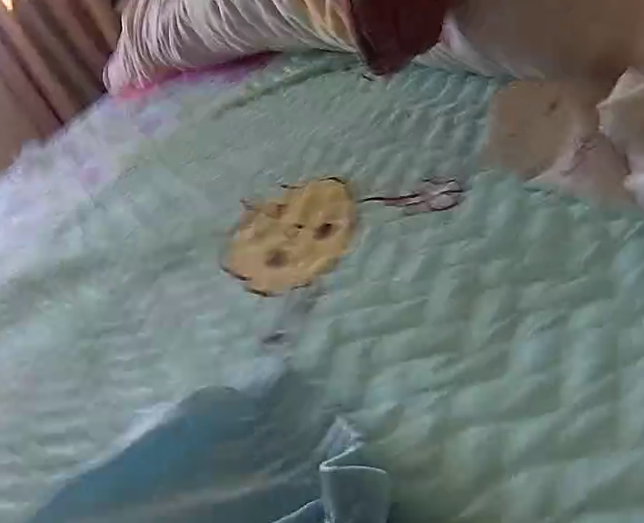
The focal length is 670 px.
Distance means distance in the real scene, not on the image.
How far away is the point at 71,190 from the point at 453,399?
25.29 inches

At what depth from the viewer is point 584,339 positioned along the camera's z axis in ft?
0.573

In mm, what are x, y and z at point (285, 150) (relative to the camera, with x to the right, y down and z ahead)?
(-23, -70, 426)

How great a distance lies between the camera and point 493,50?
32.1 centimetres

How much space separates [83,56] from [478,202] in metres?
2.034

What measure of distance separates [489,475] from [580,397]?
0.031 meters

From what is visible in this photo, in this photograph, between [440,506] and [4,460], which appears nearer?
[440,506]

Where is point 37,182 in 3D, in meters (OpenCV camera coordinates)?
(-0.411, -0.127, 0.931)

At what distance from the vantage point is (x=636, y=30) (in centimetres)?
22.3

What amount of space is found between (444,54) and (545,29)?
0.324 feet

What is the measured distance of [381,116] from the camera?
0.392 m

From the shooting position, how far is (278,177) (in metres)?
0.391

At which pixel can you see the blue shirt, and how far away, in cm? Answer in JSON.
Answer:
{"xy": [212, 463], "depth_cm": 19.0}

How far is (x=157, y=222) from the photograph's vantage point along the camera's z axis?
0.444 metres

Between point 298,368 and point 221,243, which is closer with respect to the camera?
point 298,368

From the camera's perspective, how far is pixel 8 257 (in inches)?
25.13

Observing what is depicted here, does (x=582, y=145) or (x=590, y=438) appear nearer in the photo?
(x=590, y=438)

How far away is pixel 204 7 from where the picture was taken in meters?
0.704
